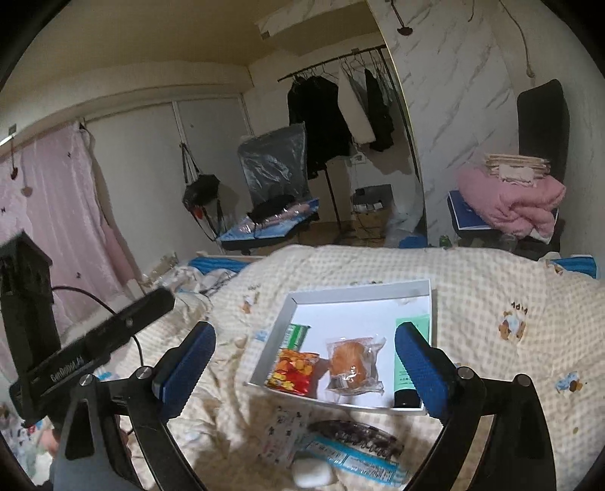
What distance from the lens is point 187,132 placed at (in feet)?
4.956

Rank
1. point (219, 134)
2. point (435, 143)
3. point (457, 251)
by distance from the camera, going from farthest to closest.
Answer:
point (219, 134) > point (435, 143) > point (457, 251)

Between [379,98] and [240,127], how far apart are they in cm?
139.8

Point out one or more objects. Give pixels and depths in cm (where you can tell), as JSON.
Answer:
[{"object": "green tube", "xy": [404, 375]}, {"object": "wrapped bun", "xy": [354, 365], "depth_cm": 26.3}, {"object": "green wafer pack", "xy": [297, 335], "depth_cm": 38.5}, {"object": "red snack bag", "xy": [293, 372], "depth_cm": 29.9}, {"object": "blue-white packet", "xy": [356, 459]}, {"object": "white printed card", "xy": [282, 434], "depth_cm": 23.5}]

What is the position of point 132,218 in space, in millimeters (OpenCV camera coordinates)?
(-1148, -271, 1230)

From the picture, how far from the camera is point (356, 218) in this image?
171.3 cm

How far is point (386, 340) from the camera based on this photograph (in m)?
0.311

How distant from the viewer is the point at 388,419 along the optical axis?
0.223 m

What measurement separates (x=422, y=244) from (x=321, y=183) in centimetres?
97.1

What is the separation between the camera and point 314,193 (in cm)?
197.6

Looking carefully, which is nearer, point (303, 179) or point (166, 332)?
point (166, 332)

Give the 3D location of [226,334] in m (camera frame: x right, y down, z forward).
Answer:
(-0.185, 0.180, 0.512)

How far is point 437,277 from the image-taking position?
0.338m

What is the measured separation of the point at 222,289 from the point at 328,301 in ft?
1.721

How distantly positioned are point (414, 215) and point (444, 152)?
60.0cm

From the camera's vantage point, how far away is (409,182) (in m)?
1.629

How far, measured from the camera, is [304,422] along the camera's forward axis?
0.820ft

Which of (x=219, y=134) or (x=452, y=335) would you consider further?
(x=219, y=134)
